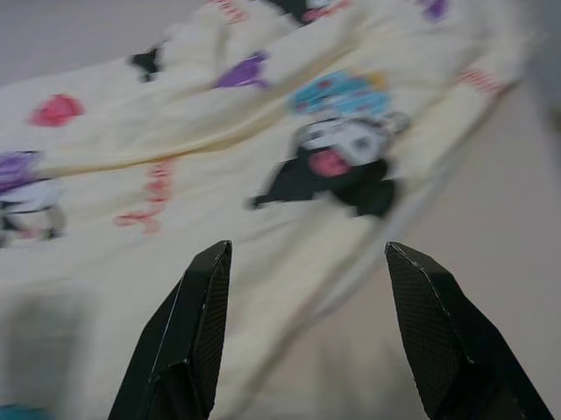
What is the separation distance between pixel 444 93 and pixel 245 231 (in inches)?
14.14

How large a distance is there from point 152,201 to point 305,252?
179 mm

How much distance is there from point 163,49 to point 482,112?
490mm

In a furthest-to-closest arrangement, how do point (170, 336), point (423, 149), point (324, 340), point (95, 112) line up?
point (95, 112)
point (423, 149)
point (324, 340)
point (170, 336)

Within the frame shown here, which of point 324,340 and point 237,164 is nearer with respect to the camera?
point 324,340

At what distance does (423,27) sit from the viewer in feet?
1.882

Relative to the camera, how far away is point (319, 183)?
40.8 cm

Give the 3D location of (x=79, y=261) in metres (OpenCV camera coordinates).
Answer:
(-0.203, 0.050, 0.358)

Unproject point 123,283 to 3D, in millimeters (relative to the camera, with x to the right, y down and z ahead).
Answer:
(-150, 68, 339)

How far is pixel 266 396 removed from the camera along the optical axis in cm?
30.3

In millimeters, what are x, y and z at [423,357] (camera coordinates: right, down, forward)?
(33, 35, 86)

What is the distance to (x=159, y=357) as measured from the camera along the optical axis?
6.8 cm

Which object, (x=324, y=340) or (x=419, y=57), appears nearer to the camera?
(x=324, y=340)

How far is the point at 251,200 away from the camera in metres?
0.389

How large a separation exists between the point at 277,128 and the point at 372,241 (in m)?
0.195

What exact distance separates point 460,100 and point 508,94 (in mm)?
98

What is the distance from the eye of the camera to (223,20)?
24.80 inches

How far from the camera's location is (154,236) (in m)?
0.369

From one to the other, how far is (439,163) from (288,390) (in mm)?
308

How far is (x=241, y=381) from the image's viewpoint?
0.300 metres

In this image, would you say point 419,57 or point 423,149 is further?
point 419,57

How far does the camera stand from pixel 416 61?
0.537 meters

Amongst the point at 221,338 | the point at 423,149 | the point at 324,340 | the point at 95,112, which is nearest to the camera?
the point at 221,338
